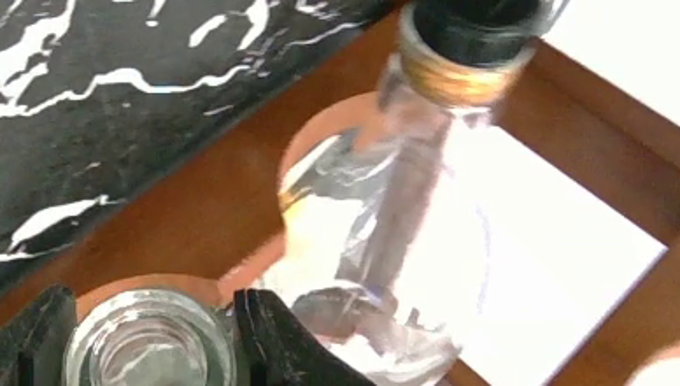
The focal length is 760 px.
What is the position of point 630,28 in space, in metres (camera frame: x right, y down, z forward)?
(0.165, -0.095, 0.482)

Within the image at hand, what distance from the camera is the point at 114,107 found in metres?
0.184

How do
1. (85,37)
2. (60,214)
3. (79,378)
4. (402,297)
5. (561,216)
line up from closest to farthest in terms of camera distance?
(79,378), (85,37), (60,214), (402,297), (561,216)

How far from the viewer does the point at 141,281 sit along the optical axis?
195 mm

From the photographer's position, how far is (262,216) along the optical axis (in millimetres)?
214

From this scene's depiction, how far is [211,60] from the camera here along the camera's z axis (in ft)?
0.671

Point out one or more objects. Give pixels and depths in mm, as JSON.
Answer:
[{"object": "black cap", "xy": [479, 2], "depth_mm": 178}]

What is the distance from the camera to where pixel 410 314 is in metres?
0.286

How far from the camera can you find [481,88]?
0.612 feet

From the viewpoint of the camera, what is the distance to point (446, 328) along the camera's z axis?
28.8 cm

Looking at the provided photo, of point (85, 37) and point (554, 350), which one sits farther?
point (554, 350)

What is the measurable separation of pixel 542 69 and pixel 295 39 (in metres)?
0.078

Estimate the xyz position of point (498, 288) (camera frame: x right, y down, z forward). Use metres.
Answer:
(0.112, 0.070, 0.581)

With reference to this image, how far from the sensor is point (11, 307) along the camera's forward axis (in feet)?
0.630

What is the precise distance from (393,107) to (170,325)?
99 mm

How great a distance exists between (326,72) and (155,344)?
0.134 meters

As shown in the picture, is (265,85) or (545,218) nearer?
(265,85)
